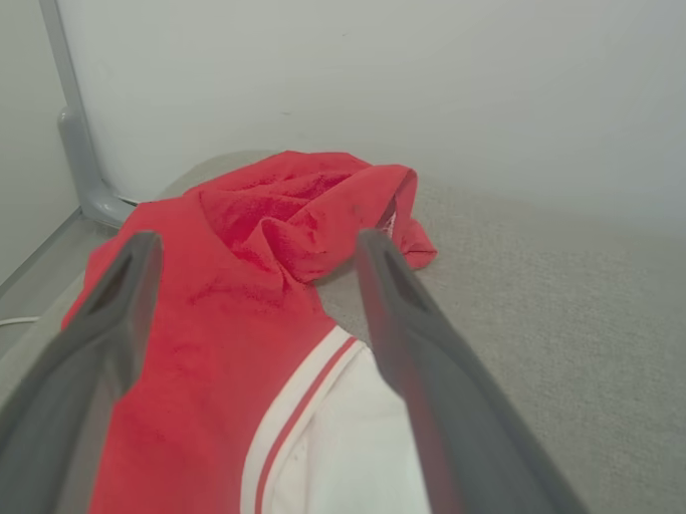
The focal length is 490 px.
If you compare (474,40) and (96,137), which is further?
(96,137)

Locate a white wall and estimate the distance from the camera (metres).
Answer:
(439, 15), 0.490 metres

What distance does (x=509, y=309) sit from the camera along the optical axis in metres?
0.32

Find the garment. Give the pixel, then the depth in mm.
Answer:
(197,389), 208 mm

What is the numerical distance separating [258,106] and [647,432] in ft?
1.73

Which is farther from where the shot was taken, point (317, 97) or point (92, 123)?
point (92, 123)

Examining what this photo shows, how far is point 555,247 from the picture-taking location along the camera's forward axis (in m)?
0.37

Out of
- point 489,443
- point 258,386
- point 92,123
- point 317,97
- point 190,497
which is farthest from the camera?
point 92,123

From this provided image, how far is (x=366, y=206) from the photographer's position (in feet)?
1.00

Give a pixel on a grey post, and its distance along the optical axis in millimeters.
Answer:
(67, 97), 665 millimeters

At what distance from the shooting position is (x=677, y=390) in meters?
0.28

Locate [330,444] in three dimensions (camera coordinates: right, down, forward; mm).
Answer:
(-6, 79, 216)

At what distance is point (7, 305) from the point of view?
674 mm

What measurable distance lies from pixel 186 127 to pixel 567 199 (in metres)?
0.51

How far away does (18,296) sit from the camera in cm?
68.6

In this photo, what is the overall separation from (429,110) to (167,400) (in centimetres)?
45.8

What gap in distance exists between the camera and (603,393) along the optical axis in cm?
27.8

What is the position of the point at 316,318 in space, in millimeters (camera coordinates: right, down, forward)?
(-16, 35, 283)

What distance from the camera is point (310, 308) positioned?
0.940ft

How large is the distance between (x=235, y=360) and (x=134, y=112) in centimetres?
60.3
